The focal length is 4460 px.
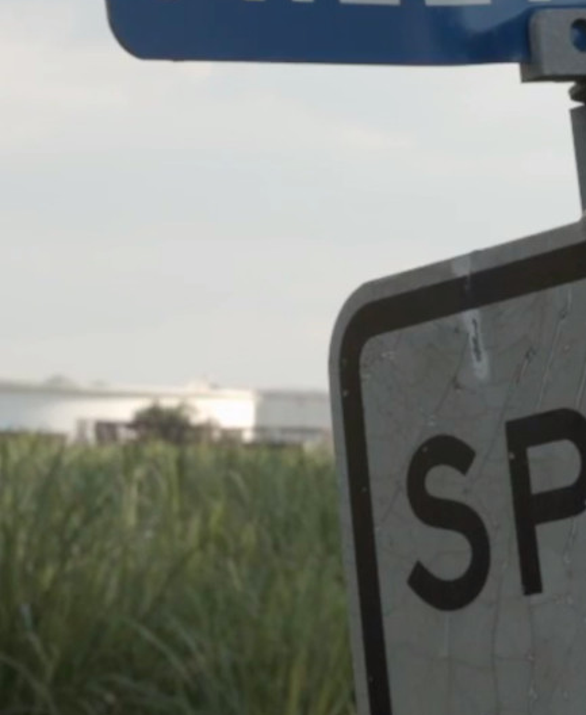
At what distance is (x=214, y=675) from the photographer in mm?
14760

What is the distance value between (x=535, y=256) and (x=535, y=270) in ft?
0.04

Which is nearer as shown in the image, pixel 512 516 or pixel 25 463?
pixel 512 516

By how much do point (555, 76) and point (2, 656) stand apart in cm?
1007

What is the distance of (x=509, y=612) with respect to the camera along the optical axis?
3.62m

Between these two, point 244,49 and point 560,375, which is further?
point 244,49

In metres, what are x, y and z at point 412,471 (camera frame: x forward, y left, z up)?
(3.83, -0.10, -0.10)

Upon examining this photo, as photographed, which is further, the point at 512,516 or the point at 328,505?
the point at 328,505

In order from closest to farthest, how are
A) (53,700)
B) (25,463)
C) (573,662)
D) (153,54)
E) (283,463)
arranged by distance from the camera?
1. (573,662)
2. (153,54)
3. (53,700)
4. (25,463)
5. (283,463)

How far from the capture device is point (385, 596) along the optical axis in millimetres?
3817

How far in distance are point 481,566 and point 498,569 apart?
32 mm

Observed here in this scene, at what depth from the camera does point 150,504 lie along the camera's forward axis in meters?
18.2

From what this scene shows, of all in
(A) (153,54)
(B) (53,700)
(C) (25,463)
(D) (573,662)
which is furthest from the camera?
(C) (25,463)

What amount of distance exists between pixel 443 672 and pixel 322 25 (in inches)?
33.7

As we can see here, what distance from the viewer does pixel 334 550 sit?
1770 centimetres

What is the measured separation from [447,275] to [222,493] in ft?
51.0

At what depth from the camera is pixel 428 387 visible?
12.6 ft

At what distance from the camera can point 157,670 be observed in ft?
49.0

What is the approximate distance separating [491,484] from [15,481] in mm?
12958

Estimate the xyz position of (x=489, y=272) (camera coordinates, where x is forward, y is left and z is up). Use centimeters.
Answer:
(380, -17, 7)

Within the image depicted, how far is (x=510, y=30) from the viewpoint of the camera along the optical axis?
4.39m

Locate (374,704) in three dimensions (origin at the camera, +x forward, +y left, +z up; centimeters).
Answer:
(381, -7, -30)

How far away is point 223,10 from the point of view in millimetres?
4255
